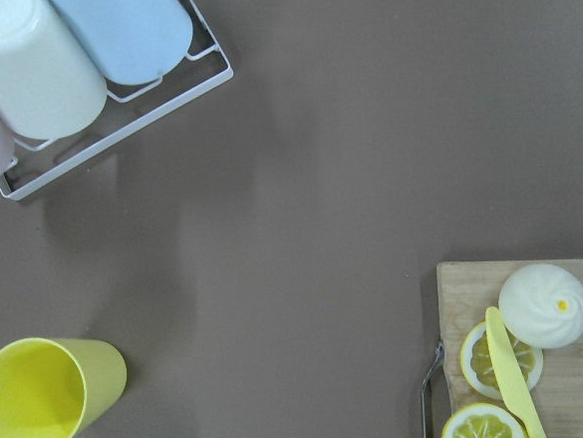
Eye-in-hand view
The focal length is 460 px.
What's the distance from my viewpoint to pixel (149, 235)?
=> Approximately 395 mm
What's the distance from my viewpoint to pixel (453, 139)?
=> Approximately 383 mm
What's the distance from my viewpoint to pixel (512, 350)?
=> Approximately 328 mm
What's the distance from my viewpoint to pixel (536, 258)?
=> Approximately 362 mm
